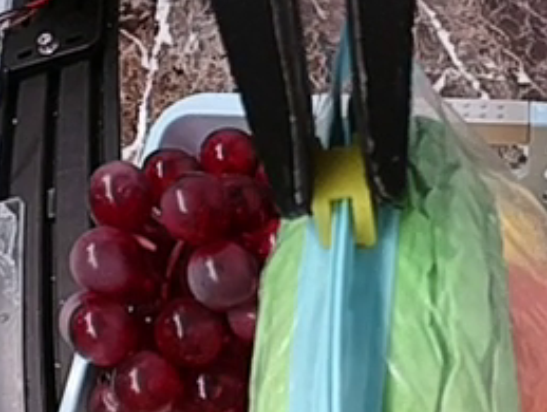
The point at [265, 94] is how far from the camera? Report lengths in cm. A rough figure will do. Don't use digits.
Nine centimetres
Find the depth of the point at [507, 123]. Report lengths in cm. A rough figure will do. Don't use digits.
Twenty-five centimetres
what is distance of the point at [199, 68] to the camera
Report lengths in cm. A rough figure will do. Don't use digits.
Forty-one centimetres
